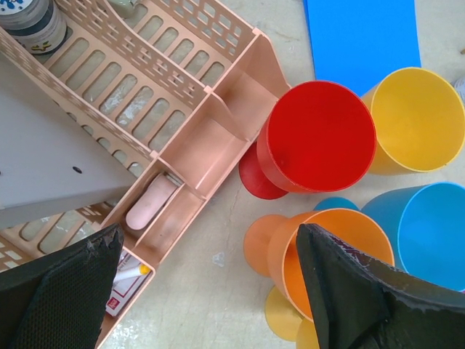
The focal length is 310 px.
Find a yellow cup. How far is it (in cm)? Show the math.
Pixel: (413, 102)
Edges: (410, 67), (420, 171)
Size in pixels = √((420 − 410)² + (171 − 67)²) = 104 px
Physical size ≈ 8.5 cm
Distance = focal length × physical size / size in pixels = 310 × 8.5 / 104 = 25.3 cm
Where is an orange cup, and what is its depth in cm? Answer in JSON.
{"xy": [374, 245], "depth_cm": 23.4}
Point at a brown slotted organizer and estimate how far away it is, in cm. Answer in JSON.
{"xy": [165, 79], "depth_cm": 34.8}
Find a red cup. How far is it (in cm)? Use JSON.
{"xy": [312, 158], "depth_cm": 28.9}
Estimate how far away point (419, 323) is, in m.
0.061
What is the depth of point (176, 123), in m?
0.377
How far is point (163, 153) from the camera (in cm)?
28.7
